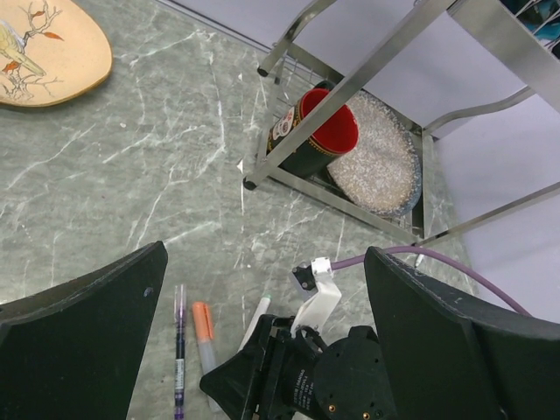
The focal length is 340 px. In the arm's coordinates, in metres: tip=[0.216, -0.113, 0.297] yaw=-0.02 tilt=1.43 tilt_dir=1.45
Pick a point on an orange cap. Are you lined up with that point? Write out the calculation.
Orange cap: at (201, 310)
Going straight down, the gripper lands at: (123, 339)
Gap right in the image ≈ 0.074 m
Gap up in the image ≈ 0.038 m
Image right, in the arm's axes = (cos(yaw), sin(yaw)) = (cos(-0.02), sin(-0.02)) = (1.000, -0.020)
Image up, in the arm's axes = (-sin(yaw), cos(yaw)) = (0.020, 1.000)
Move = gap right * image right + gap up * image up = 0.074 * (1.000, -0.020) + 0.038 * (0.020, 1.000) = (0.075, 0.037) m
Target = tip + move = (0.216, -0.113) + (0.075, 0.037) = (0.291, -0.076) m
Length of the move = sqrt(0.075^2 + 0.037^2) = 0.084 m
Lined up (within 0.02 m)? 0.084 >= 0.02, so no
